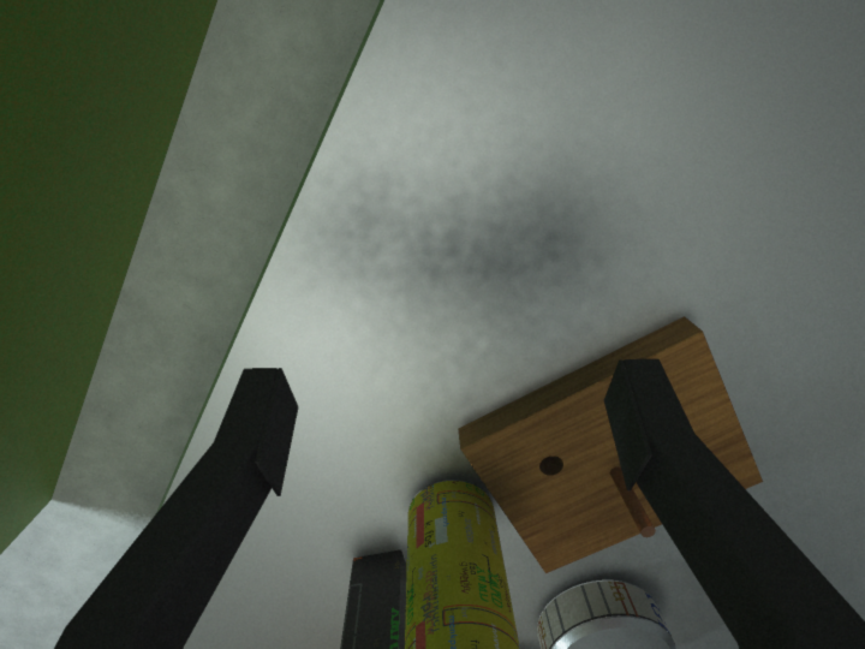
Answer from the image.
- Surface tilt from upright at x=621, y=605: 0°
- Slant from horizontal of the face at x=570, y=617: 90°
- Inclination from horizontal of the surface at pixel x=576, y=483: 0°
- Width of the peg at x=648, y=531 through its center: 0.7 centimetres
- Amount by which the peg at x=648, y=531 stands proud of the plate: 4.4 centimetres
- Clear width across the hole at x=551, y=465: 1.3 centimetres
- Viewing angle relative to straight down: 23°
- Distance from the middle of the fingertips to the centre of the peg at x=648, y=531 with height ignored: 15.5 centimetres
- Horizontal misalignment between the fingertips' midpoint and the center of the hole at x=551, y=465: 12.9 centimetres
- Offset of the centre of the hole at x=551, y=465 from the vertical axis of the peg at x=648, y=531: 3.7 centimetres
